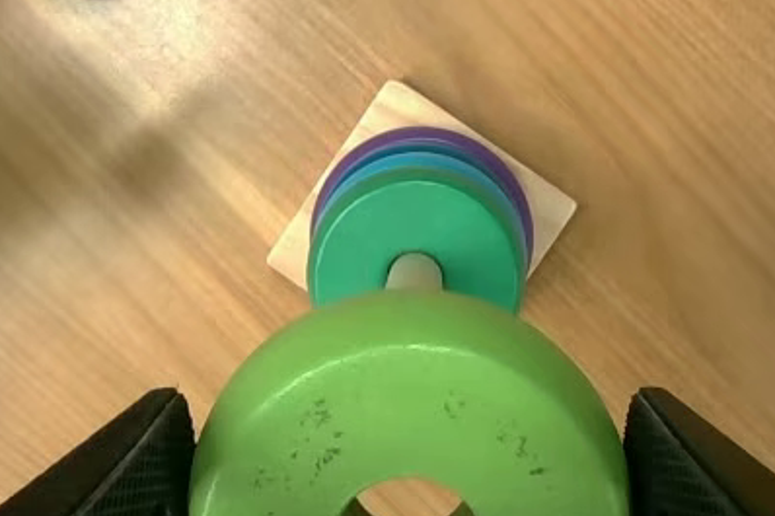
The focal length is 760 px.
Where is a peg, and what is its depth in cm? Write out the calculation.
Location: (413, 269)
Endpoints: (391, 270), (441, 272)
Apparent size = sqrt((441 - 391)^2 + (272 - 270)^2) = 50 px
Real size ≈ 1.4 cm
Distance = focal length * real size / apparent size = 760 * 1.4 / 50 = 21.3 cm
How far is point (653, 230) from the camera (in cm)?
29.6
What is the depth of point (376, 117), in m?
0.28
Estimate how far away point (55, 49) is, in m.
0.30
